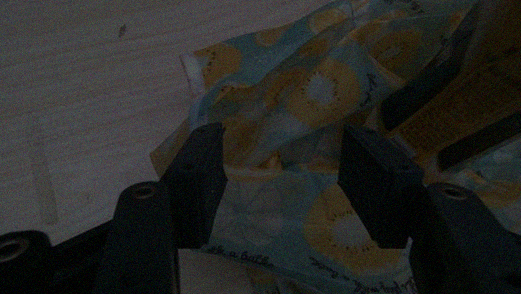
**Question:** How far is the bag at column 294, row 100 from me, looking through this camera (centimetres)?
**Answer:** 16.1

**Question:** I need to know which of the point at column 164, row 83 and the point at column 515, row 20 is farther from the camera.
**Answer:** point at column 164, row 83

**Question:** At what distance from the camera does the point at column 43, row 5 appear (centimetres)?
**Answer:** 25.2

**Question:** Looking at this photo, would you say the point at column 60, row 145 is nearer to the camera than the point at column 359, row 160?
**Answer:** no

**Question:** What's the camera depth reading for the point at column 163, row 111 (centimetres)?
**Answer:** 22.1

